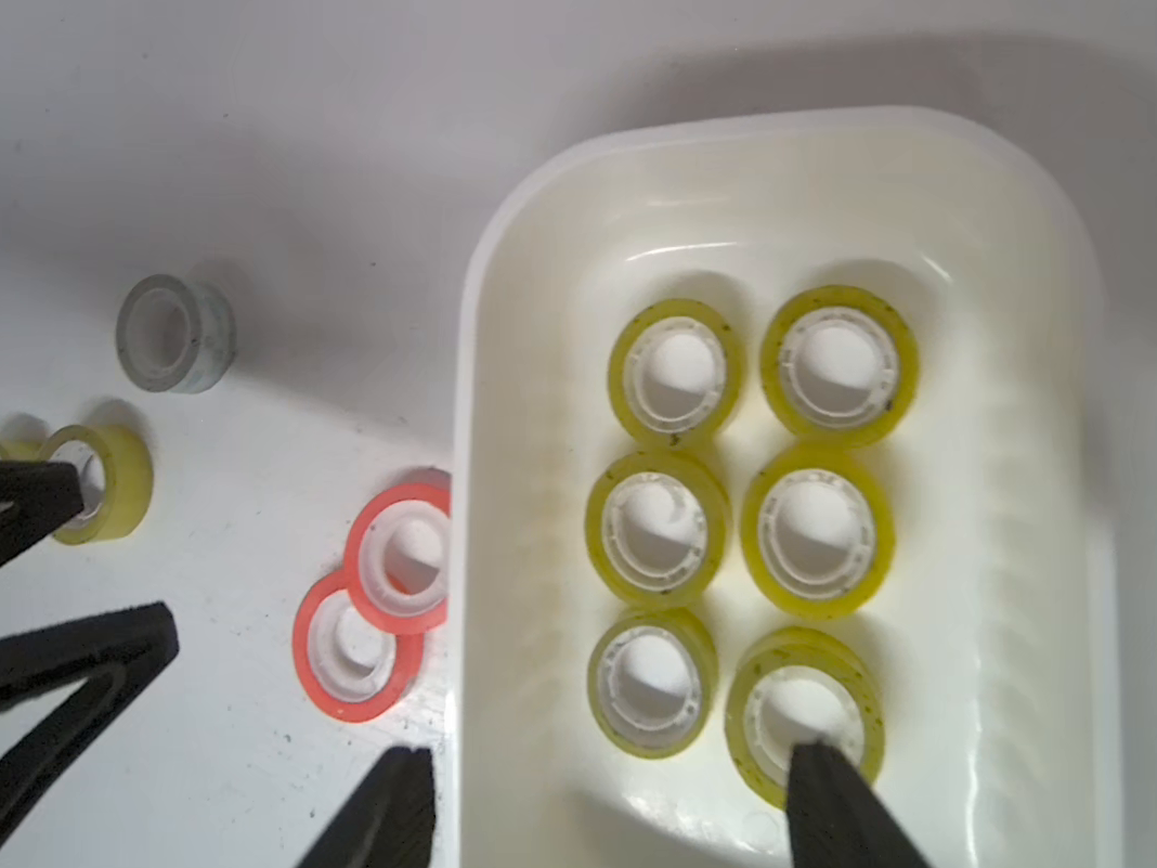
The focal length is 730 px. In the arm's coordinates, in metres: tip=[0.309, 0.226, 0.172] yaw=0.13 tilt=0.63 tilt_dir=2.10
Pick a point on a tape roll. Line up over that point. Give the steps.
Tape roll: at (798, 655)
Spot straight below the gripper: (728, 581)
Gap right in the image ≈ 0.023 m
Gap up in the image ≈ -0.017 m
Image right, in the arm's axes = (cos(yaw), sin(yaw)) = (cos(0.13), sin(0.13)) = (0.992, 0.130)
Image up, in the arm's axes = (-sin(yaw), cos(yaw)) = (-0.130, 0.992)
Move = gap right * image right + gap up * image up = 0.023 * (0.992, 0.130) + (-0.017) * (-0.130, 0.992) = (0.025, -0.014) m
Target = tip + move = (0.309, 0.226) + (0.025, -0.014) = (0.334, 0.212) m
Length of the move = sqrt(0.025^2 + (-0.014)^2) = 0.029 m
Lined up to begin with (within 0.02 m)? 0.029 >= 0.02, so no
